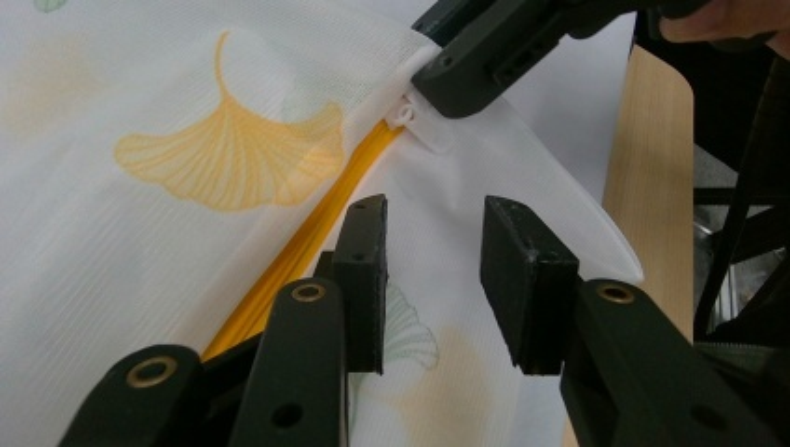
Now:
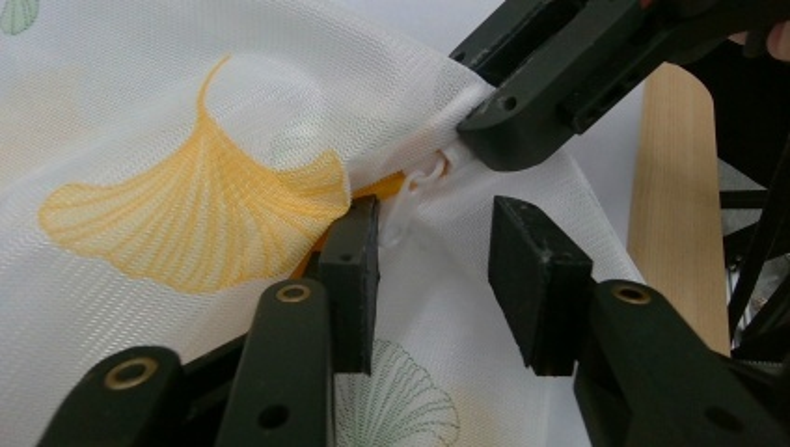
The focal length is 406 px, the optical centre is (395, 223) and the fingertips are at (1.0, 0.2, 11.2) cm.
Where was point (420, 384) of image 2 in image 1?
[407, 320]
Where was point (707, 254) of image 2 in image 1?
[677, 230]
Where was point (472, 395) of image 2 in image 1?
[452, 333]
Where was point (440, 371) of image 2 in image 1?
[427, 311]
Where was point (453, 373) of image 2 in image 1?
[439, 314]
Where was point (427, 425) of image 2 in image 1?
[411, 353]
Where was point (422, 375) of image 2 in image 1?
[410, 312]
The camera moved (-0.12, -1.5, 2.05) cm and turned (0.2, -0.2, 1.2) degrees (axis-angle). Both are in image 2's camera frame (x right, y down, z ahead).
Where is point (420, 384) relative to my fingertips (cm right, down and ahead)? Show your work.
Match in image 1: (407, 320)
Lens distortion: small
Corrected for the turn = (407, 320) rotated by (-0.2, 0.2, -1.2) degrees = (410, 321)
Disparity in y = 321 - 384 = -63 px
Pixels from centre = 321 - 223 = 98 px
Depth = (focal length · move down - pixels from centre · move ahead) / disparity = (406 · (-1.5) - 98 · 2.05) / (-63) = (-609 - 200.9) / (-63) = -809.9 / (-63) = 12.9 cm
Right of the camera = (x - centre x) · depth / focal length = (420 - 395) · 12.9 / 406 = 0.8 cm
Down from the camera = (y - centre y) · depth / focal length = (384 - 223) · 12.9 / 406 = 5.1 cm
Offset = (right, down, depth) - fingertips = (0.8, 5.1, 12.9) - (1.0, 0.2, 11.2) = (-0.2, 4.9, 1.7) cm
If I closed now, would that point be between the fingertips? no
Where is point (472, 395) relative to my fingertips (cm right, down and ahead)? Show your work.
Match in image 1: (452, 333)
Lens distortion: small
Corrected for the turn = (452, 333) rotated by (-0.2, 0.2, -1.2) degrees = (456, 333)
Disparity in y = 333 - 395 = -62 px
Pixels from centre = 333 - 223 = 110 px
Depth = (focal length · move down - pixels from centre · move ahead) / disparity = (406 · (-1.5) - 110 · 2.05) / (-62) = (-609 - 225.5) / (-62) = -834.5 / (-62) = 13.5 cm
Right of the camera = (x - centre x) · depth / focal length = (472 - 395) · 13.5 / 406 = 2.6 cm
Down from the camera = (y - centre y) · depth / focal length = (395 - 223) · 13.5 / 406 = 5.7 cm
Offset = (right, down, depth) - fingertips = (2.6, 5.7, 13.5) - (1.0, 0.2, 11.2) = (1.6, 5.5, 2.3) cm
If I closed now, would that point be between the fingertips? no
